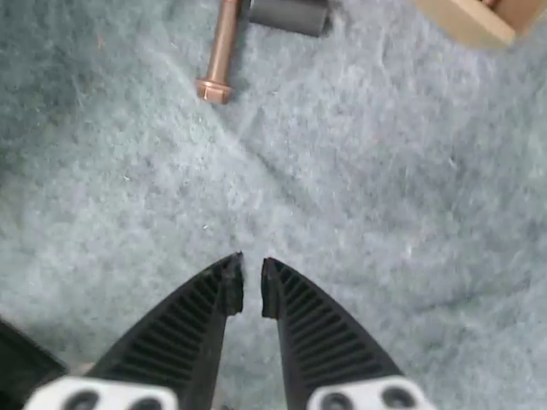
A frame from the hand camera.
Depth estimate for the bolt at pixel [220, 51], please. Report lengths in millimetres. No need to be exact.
185 mm

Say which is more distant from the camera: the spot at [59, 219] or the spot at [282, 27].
The spot at [59, 219]

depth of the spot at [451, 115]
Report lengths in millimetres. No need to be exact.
203 mm

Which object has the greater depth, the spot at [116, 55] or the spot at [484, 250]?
The spot at [484, 250]

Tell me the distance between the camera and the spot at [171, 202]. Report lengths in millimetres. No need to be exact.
213 mm

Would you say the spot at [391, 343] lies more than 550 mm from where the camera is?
No

